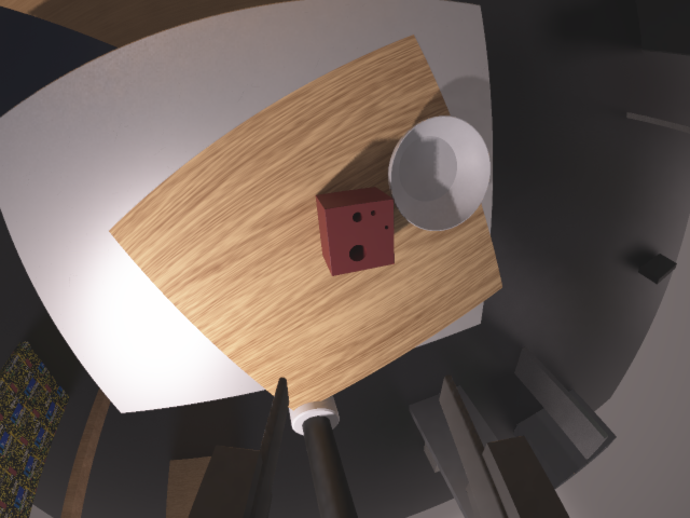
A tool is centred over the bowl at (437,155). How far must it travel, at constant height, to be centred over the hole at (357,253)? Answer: 13.7 cm
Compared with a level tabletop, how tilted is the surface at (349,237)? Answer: 0 deg
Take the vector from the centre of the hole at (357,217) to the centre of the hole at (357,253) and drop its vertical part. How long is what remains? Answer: 4.2 cm
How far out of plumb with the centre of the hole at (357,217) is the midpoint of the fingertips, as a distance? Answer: 6.1 cm
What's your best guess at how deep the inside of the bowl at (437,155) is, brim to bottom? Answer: 3.8 cm
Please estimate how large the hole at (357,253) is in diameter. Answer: 2.0 cm
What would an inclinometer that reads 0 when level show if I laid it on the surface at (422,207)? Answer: 41 deg
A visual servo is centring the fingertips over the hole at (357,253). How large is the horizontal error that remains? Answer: 7.7 cm
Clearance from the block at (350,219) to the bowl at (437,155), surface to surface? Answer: 0.4 cm
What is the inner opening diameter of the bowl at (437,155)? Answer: 13.8 cm
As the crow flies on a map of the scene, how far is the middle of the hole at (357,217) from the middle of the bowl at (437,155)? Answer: 11.8 cm
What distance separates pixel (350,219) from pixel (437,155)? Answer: 15.1 cm
